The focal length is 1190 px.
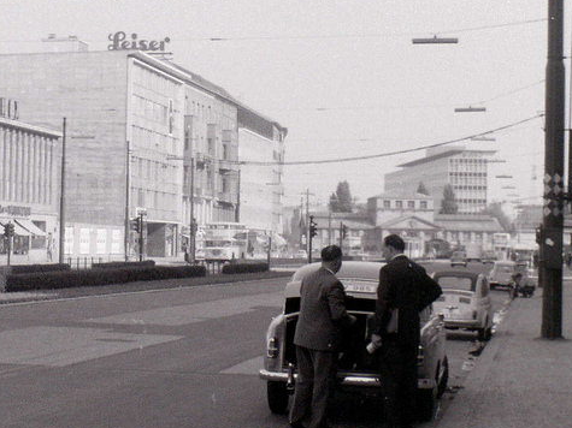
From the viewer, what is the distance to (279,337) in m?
12.0

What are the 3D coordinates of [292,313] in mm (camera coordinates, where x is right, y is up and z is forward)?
(56, -988, 11882)

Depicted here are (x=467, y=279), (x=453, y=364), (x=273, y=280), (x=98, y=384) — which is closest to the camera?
(x=98, y=384)

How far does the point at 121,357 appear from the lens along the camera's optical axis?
57.8 feet

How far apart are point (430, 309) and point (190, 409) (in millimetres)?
2920

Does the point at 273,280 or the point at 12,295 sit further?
the point at 273,280

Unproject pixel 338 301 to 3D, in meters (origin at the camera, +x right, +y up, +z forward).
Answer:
(0.48, -0.80, 11.01)

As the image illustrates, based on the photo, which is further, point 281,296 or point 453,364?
point 281,296

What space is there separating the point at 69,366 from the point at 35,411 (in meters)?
4.47

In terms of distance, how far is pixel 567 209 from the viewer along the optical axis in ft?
228

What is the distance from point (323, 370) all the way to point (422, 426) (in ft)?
5.33

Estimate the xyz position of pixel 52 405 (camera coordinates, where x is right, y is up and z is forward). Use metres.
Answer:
(-2.41, -1.99, 12.13)

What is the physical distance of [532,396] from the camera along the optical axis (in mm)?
14161

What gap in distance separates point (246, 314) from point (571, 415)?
58.7ft

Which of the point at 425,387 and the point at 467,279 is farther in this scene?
the point at 467,279

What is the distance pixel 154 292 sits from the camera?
133ft

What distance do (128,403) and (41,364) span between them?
153 inches

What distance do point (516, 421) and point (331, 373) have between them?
2.12 meters

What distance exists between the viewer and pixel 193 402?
1298 cm

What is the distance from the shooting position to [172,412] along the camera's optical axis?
1204 cm

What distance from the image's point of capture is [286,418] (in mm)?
12046

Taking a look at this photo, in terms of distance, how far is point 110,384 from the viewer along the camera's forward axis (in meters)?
14.3

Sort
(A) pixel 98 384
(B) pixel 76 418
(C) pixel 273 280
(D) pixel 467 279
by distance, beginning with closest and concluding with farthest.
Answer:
(B) pixel 76 418 < (A) pixel 98 384 < (D) pixel 467 279 < (C) pixel 273 280
